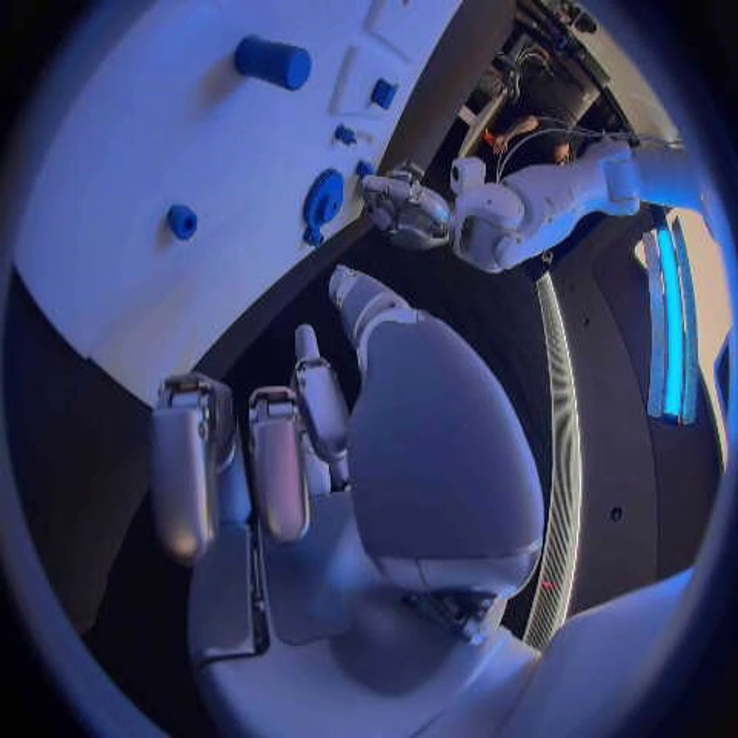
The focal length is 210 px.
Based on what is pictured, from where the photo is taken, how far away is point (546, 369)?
118.2 cm

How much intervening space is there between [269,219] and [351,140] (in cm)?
10.0

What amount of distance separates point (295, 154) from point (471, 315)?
3.633 feet

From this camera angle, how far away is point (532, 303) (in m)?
1.471

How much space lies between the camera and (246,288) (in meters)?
0.191

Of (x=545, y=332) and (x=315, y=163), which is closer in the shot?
(x=315, y=163)

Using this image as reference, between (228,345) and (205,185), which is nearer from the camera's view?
(205,185)

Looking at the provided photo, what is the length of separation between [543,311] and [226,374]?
2344 millimetres

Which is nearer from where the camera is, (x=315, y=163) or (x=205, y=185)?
(x=205, y=185)

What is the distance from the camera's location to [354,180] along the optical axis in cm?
24.8

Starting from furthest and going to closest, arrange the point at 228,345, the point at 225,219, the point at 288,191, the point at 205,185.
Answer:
the point at 228,345
the point at 288,191
the point at 225,219
the point at 205,185

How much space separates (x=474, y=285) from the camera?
1.154 meters

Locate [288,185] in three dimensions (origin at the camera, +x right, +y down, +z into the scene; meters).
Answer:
(-0.067, -0.131, 0.151)

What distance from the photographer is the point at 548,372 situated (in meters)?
1.178

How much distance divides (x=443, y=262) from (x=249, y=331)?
1158 mm

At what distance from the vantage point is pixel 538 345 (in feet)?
4.094

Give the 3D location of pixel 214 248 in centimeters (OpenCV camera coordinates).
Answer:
(-10.9, -7.1, 11.9)

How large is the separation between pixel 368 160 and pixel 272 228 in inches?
6.88

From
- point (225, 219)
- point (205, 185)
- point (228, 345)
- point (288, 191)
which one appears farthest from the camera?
point (228, 345)

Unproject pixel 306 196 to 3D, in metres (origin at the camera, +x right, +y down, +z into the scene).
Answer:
(-0.060, -0.146, 0.185)

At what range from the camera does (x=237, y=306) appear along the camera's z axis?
0.638 ft

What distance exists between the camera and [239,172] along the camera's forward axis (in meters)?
0.095

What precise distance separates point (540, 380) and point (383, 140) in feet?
4.874
